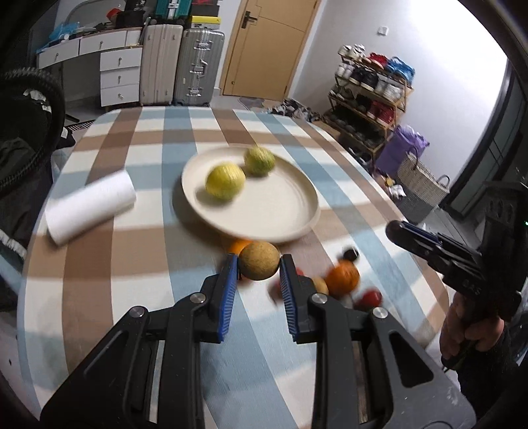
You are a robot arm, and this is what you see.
> How wide does the yellow fruit at (259, 258) measure (centimeters)? Use a full sentence.
Width-wise, the yellow fruit at (259, 258) comes in at 2.4 centimetres.
> how wide the green fruit at (226, 179) is (centimeters)? Use a full sentence.
For the green fruit at (226, 179), the width is 4.5 centimetres.
> What's the camera depth reading for the green fruit at (226, 179) (centimeters)? Use a full sentence.
From the lens, the green fruit at (226, 179) is about 24.3 centimetres away.
> For this image, determine the depth of the white paper roll. Give it in centimeters. Use a full sentence.
The white paper roll has a depth from the camera of 17.4 centimetres.
